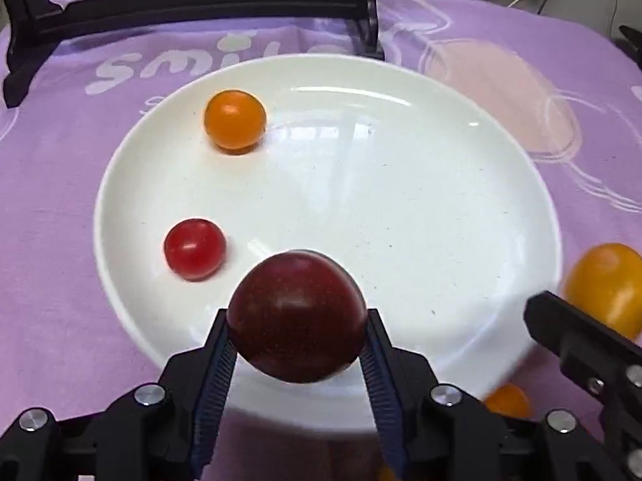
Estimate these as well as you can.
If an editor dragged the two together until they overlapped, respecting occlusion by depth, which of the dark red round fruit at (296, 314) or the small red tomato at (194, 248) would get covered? the small red tomato
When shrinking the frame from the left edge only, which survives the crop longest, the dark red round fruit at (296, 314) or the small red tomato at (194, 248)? the dark red round fruit
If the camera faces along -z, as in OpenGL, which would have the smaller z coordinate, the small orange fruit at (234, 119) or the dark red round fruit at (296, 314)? the small orange fruit
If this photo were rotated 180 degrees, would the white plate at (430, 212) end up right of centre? no
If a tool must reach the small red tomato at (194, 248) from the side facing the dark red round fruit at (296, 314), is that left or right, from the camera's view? right
